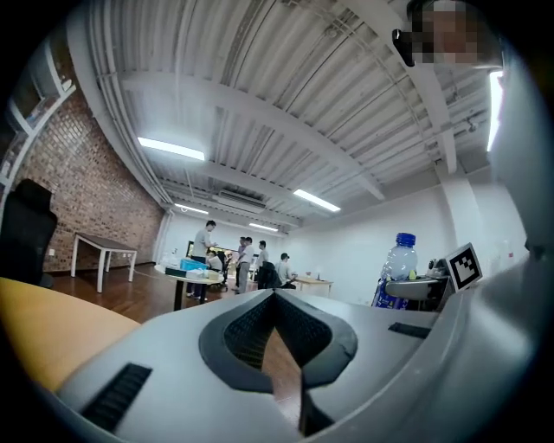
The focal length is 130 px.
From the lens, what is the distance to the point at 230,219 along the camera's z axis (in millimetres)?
4924

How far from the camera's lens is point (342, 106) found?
1.225 meters

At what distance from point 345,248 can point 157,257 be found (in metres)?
6.359

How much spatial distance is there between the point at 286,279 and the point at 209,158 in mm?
3175

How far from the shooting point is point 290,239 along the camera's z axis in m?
5.725

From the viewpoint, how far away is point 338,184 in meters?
2.721

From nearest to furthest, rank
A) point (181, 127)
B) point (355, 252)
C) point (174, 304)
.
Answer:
point (174, 304)
point (181, 127)
point (355, 252)

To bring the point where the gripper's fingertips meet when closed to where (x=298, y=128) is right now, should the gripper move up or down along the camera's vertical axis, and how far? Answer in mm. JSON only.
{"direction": "up", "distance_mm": 1244}

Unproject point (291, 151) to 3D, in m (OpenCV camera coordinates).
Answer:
(0.273, -1.210, 2.133)

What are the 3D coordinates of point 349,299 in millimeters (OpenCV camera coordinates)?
(1831, 1979, 2713)

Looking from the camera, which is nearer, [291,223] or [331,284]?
[331,284]

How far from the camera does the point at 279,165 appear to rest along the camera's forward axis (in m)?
2.525

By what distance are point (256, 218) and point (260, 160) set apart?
116.97 inches

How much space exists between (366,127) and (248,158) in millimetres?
2101

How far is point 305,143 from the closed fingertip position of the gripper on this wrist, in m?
1.900

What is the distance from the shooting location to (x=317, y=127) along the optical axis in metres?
1.595

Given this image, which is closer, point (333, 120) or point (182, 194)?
point (333, 120)

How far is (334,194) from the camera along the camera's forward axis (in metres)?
3.213

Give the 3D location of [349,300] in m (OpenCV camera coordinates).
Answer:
(1.833, 2.003, 2.709)

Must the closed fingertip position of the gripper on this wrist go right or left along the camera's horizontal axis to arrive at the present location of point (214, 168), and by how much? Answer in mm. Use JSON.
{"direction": "left", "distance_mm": 1335}

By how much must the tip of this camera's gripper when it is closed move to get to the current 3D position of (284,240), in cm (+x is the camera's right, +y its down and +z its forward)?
(38.4, 87.7, 576.7)

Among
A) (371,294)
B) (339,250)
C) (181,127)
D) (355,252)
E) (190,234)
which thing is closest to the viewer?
(181,127)

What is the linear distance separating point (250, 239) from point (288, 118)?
3.126 meters

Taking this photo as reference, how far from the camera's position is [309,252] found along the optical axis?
446.4 cm

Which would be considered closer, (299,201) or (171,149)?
(171,149)

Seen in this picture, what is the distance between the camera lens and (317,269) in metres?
3.946

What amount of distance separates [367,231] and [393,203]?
87.2 centimetres
